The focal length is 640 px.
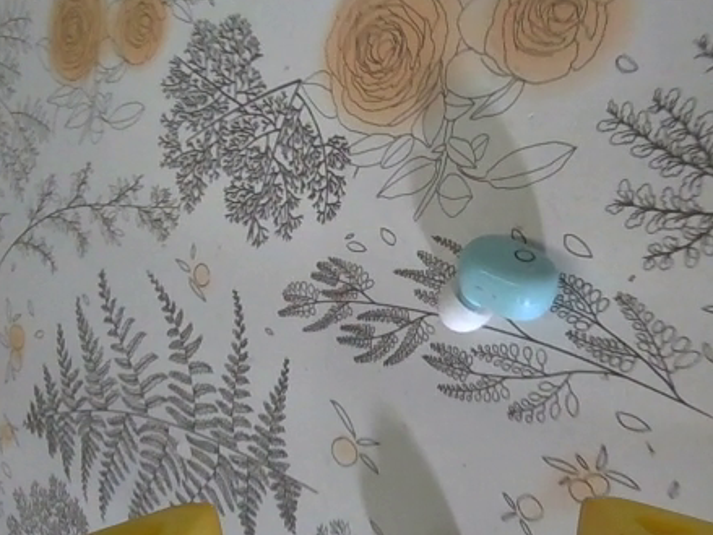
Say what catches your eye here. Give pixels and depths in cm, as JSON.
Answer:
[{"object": "floral tablecloth", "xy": [194, 143], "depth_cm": 20.5}]

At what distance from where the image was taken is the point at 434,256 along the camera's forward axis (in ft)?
0.494

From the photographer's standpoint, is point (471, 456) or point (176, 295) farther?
point (176, 295)

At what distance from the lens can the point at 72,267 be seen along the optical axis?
0.820 feet

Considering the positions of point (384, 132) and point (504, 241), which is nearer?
point (504, 241)

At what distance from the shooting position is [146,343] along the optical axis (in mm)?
221

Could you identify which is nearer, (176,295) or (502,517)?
(502,517)

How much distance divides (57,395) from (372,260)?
0.544 ft

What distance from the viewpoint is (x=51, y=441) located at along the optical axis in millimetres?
261

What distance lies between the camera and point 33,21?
0.267m

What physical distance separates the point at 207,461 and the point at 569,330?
0.414ft

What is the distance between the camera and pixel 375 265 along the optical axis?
0.528 ft

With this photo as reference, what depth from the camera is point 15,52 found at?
0.276 m

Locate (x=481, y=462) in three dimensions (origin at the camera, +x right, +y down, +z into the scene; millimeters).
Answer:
(29, 45, 143)

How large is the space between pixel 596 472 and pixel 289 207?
0.104 metres

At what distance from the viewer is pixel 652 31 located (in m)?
0.120

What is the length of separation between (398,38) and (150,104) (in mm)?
101

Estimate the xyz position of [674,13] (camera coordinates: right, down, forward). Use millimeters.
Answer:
(60, -48, 118)
